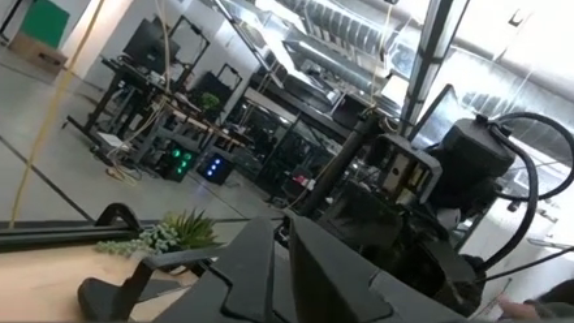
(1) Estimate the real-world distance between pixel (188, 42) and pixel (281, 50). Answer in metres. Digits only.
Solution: 1.15
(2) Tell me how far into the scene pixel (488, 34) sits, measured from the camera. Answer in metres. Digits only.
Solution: 3.61
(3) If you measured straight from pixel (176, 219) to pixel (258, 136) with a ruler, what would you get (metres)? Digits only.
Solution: 4.56
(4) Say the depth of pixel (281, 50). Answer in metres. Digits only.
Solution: 5.22
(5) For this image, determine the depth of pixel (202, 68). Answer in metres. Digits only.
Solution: 5.07
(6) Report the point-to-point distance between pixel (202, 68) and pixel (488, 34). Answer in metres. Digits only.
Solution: 3.05
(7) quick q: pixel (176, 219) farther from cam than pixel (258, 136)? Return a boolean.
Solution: false
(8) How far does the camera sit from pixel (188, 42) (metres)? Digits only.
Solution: 5.00
